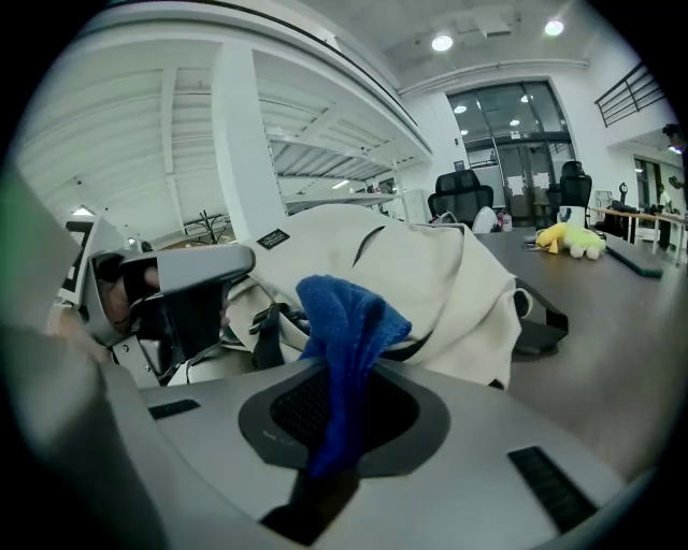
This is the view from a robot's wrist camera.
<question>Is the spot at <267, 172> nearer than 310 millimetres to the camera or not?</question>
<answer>No</answer>
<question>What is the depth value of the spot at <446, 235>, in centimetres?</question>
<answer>About 22.7 centimetres.</answer>
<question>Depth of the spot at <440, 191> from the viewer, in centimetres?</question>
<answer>It's about 113.3 centimetres away.</answer>
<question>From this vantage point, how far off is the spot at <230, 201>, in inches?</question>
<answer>Estimated at 26.3 inches.</answer>
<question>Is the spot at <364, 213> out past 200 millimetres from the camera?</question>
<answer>Yes</answer>
